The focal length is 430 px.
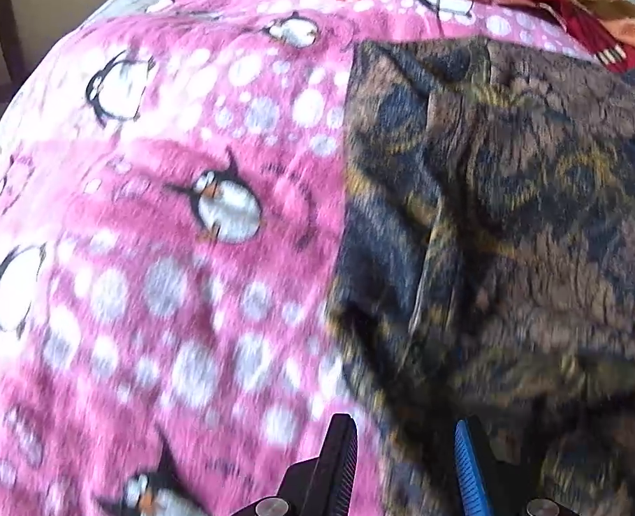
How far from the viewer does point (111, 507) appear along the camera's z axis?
0.410 feet

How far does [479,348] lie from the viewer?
0.522 ft

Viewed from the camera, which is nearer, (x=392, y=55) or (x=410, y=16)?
(x=392, y=55)

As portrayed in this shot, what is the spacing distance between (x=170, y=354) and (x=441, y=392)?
0.106 metres

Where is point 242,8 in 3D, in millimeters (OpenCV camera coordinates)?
(-79, -229, 345)

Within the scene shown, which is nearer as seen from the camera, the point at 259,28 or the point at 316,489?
the point at 316,489

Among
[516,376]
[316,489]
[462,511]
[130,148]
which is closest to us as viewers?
[316,489]

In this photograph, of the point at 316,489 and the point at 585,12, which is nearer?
the point at 316,489

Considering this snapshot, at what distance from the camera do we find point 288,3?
1.001ft

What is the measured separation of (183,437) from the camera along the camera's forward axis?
0.144m

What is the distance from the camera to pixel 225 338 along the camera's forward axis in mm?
165

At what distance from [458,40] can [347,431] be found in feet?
0.712

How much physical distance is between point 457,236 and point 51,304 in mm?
170

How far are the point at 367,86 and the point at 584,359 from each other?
6.31 inches

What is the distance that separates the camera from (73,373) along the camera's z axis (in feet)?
0.481

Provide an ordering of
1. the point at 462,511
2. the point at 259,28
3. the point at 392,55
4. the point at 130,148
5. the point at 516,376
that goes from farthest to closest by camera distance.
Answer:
the point at 259,28 → the point at 130,148 → the point at 392,55 → the point at 516,376 → the point at 462,511

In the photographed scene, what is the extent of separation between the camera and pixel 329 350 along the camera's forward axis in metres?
0.168

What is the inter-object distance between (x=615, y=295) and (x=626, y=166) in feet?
0.224

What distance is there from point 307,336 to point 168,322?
0.057 m

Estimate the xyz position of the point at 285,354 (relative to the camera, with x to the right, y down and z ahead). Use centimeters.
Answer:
(-1.3, 3.7, 16.6)

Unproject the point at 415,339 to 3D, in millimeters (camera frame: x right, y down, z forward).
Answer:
(38, 31, 160)

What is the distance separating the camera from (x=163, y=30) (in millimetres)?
245

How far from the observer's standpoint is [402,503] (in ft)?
0.430
